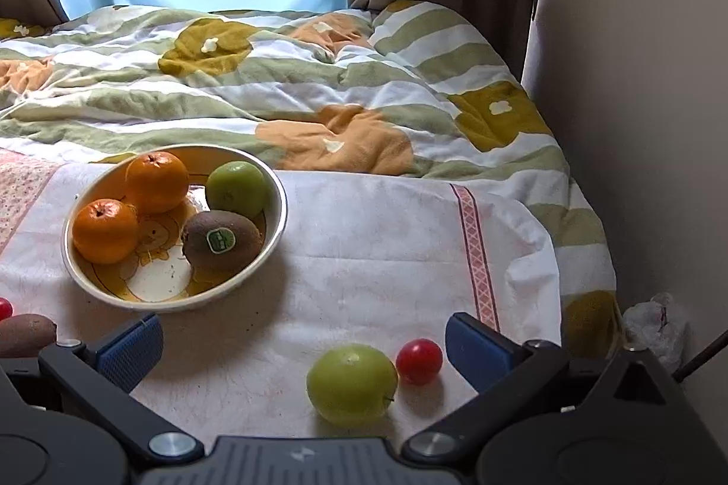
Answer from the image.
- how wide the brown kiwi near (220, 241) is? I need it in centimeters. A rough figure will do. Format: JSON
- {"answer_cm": 6}
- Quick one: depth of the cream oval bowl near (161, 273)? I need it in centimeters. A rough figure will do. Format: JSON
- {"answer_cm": 35}
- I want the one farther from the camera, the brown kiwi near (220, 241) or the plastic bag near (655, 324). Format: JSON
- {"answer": "plastic bag"}
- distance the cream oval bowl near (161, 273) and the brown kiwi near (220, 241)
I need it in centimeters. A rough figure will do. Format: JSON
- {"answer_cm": 7}
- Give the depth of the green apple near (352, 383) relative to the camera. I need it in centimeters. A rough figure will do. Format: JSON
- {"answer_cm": 24}
